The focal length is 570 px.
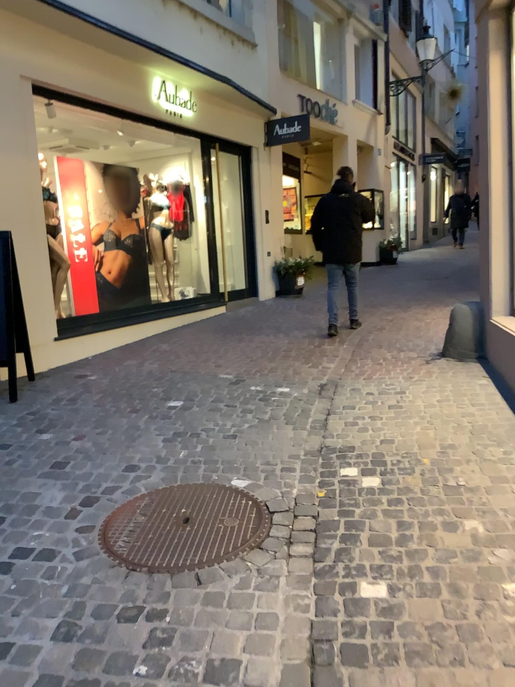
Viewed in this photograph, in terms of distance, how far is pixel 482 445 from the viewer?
9.95ft

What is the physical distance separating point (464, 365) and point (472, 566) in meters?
2.82

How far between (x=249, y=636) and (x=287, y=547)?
0.52m

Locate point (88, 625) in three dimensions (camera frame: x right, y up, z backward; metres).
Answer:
(-0.54, -0.93, -1.85)

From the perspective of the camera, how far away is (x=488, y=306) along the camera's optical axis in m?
4.59

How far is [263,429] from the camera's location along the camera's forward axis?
3.53 m

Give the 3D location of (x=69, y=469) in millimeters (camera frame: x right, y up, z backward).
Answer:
(-985, -705, -3031)

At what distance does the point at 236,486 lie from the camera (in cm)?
281

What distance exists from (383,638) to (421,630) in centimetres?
12

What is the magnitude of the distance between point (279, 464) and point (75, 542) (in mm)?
1108

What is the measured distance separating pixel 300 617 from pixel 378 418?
1.89 metres

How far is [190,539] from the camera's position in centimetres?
235

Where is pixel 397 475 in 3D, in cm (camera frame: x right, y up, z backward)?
(69, -68, -280)

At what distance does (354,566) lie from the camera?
6.91 ft

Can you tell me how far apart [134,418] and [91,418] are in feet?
0.94

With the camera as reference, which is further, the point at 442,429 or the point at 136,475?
the point at 442,429

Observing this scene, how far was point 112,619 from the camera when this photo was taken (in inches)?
73.8

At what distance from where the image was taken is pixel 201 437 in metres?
3.43

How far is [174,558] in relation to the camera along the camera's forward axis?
87.4 inches
